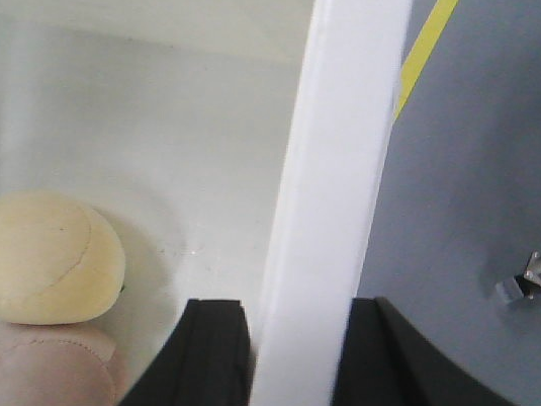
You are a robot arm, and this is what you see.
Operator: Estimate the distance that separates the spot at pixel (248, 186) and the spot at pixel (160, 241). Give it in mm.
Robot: 67 millimeters
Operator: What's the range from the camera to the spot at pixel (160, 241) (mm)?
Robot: 325 millimeters
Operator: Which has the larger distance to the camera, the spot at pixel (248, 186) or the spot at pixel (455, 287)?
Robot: the spot at pixel (455, 287)
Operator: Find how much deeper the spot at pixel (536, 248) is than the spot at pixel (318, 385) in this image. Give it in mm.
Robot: 1107 millimeters
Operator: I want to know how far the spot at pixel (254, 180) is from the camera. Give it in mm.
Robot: 328 millimeters
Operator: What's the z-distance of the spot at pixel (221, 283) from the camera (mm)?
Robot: 318 millimeters
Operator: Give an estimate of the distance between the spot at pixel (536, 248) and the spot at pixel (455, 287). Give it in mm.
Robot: 232 millimeters
